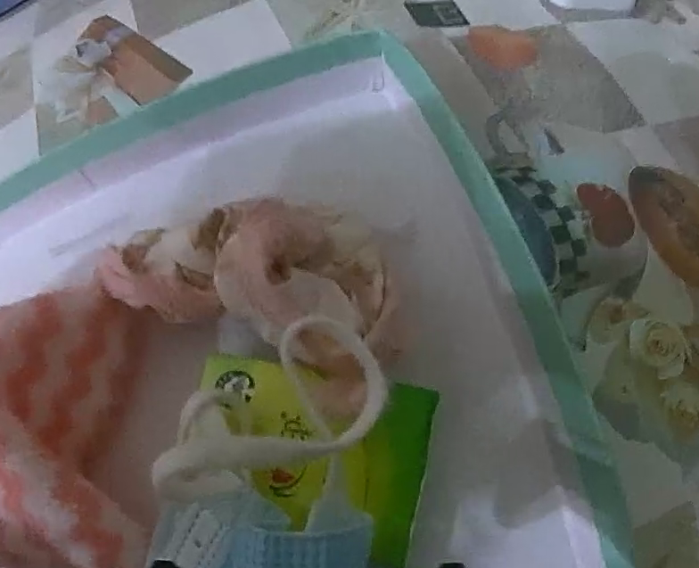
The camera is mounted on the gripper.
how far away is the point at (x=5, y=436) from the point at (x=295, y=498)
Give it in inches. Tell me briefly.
3.1 in

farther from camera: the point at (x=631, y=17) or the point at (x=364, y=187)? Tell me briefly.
The point at (x=631, y=17).

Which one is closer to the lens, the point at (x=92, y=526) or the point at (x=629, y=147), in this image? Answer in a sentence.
The point at (x=92, y=526) is in front.

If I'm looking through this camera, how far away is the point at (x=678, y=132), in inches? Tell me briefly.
About 7.7 in.

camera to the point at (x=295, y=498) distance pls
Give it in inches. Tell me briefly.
Looks like 4.9 in.

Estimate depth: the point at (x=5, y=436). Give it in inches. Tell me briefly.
Around 4.6 in.

